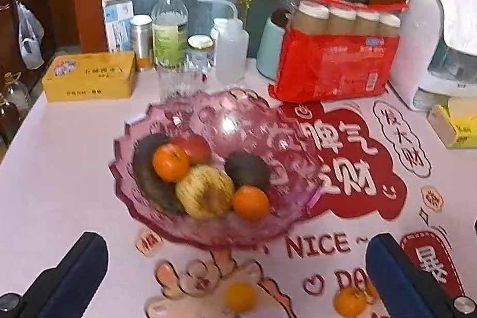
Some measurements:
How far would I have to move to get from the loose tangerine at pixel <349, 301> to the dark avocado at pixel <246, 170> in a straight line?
210 millimetres
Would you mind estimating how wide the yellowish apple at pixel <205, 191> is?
67 millimetres
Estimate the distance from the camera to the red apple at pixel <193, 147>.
418 millimetres
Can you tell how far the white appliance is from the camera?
518 millimetres
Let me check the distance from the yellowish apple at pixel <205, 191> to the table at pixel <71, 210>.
198 millimetres
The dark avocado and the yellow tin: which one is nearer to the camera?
The dark avocado
